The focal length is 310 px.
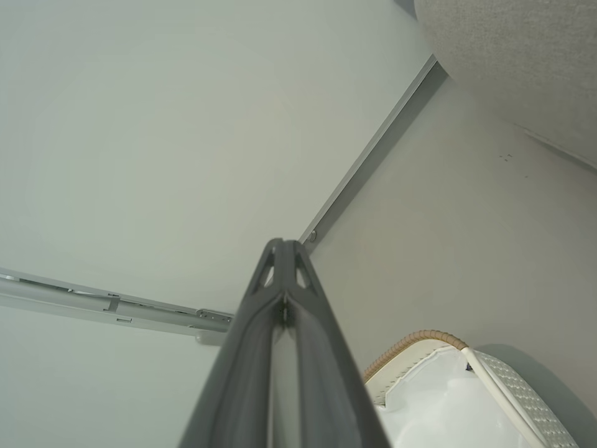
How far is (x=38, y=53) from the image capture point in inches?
18.71

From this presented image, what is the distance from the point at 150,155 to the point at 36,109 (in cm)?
21.8

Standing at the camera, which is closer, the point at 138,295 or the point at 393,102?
the point at 393,102

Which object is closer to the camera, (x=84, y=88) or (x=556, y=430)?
(x=556, y=430)

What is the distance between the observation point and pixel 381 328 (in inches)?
25.13

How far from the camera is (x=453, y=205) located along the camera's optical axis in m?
0.588

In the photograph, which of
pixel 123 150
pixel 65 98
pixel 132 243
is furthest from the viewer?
pixel 132 243

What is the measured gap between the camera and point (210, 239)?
0.802m

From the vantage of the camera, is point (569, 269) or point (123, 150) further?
point (123, 150)

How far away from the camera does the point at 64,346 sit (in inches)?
25.17

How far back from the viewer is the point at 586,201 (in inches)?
16.57

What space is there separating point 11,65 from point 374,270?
806 mm

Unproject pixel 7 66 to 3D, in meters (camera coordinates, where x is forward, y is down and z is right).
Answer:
(0.471, -0.276, -0.507)

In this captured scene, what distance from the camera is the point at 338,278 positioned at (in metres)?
0.804

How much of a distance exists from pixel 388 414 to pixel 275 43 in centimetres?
65.5

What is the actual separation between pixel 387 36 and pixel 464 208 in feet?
1.187

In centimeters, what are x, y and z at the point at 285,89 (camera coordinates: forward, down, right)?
(61.8, -27.3, -2.7)

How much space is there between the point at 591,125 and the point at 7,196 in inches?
36.72

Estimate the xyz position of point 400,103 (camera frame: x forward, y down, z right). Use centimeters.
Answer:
(69.1, -26.7, 22.5)

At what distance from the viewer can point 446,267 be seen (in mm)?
561

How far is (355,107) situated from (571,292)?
1.607ft

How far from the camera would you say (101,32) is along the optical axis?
1.598 feet

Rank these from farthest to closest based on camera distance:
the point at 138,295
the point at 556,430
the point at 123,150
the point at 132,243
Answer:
the point at 138,295 → the point at 132,243 → the point at 123,150 → the point at 556,430
